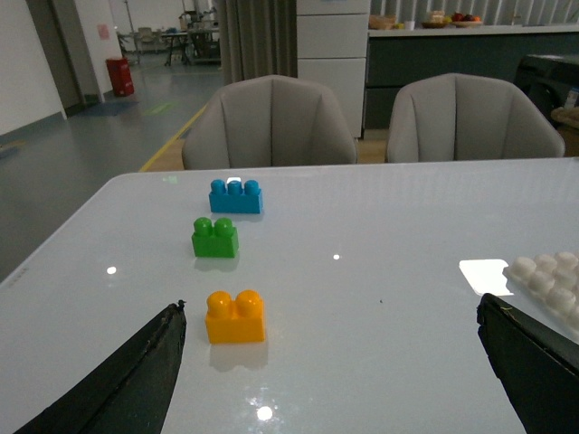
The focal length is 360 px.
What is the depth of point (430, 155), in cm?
96.3
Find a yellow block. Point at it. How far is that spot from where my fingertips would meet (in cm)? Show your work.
Where the fingertips would meet: at (321, 298), depth ~ 10.2 cm
Yellow block: at (236, 316), depth ~ 39.6 cm
Forward = object depth - fingertip depth = 39.6 - 10.2 = 29.4 cm
Right of the fingertips ~ -6.7 cm
Down from the fingertips ~ 8.2 cm
Distance = sqrt(forward**2 + right**2 + down**2) = sqrt(29.4**2 + (-6.7)**2 + 8.2**2) = 31.2 cm
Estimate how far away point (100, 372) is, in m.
0.07
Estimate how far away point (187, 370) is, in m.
0.39
